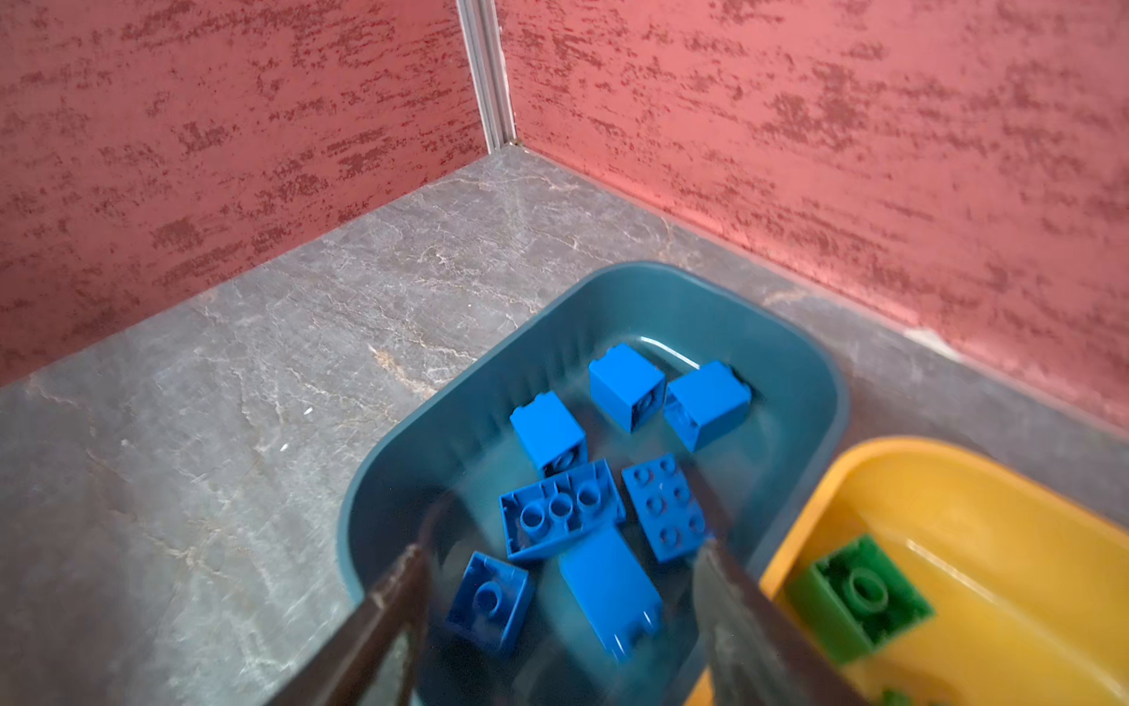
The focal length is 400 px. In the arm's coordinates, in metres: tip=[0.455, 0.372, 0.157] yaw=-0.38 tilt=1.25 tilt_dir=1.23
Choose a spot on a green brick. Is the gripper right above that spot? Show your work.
Green brick: at (852, 596)
Spot straight below the gripper: (585, 666)
Offset right in the picture: about 0.113 m
Offset up in the picture: about 0.013 m
Picture right, in the arm's axes = (cos(yaw), sin(yaw)) = (cos(-0.38), sin(-0.38)) = (0.929, -0.371)
Picture up, in the arm's axes = (-sin(yaw), cos(yaw)) = (0.371, 0.929)
Move = offset right * picture right + offset up * picture up = 0.113 * (0.929, -0.371) + 0.013 * (0.371, 0.929) = (0.110, -0.030) m
New position = tip + move = (0.455, 0.372) + (0.110, -0.030) = (0.565, 0.342) m
Distance to move = sqrt(0.110^2 + (-0.030)^2) = 0.114 m
Lined up (within 0.02 m)? 0.114 >= 0.02, so no
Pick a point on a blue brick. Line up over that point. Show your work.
Blue brick: at (558, 508)
Spot straight below the gripper: (585, 666)
Offset right in the picture: about -0.009 m
Offset up in the picture: about 0.060 m
Picture right, in the arm's axes = (cos(yaw), sin(yaw)) = (cos(-0.38), sin(-0.38)) = (0.929, -0.371)
Picture up, in the arm's axes = (-sin(yaw), cos(yaw)) = (0.371, 0.929)
Move = offset right * picture right + offset up * picture up = -0.009 * (0.929, -0.371) + 0.060 * (0.371, 0.929) = (0.014, 0.059) m
New position = tip + move = (0.455, 0.372) + (0.014, 0.059) = (0.469, 0.431) m
Distance to move = sqrt(0.014^2 + 0.059^2) = 0.061 m
Lined up already (within 0.02 m)? 0.061 >= 0.02, so no
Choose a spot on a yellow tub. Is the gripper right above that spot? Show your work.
Yellow tub: at (1017, 565)
Spot straight below the gripper: (585, 666)
Offset right in the picture: about 0.192 m
Offset up in the picture: about 0.025 m
Picture right, in the arm's axes = (cos(yaw), sin(yaw)) = (cos(-0.38), sin(-0.38)) = (0.929, -0.371)
Picture up, in the arm's axes = (-sin(yaw), cos(yaw)) = (0.371, 0.929)
Move = offset right * picture right + offset up * picture up = 0.192 * (0.929, -0.371) + 0.025 * (0.371, 0.929) = (0.188, -0.048) m
New position = tip + move = (0.455, 0.372) + (0.188, -0.048) = (0.643, 0.324) m
Distance to move = sqrt(0.188^2 + (-0.048)^2) = 0.194 m
Lined up (within 0.02 m)? 0.194 >= 0.02, so no
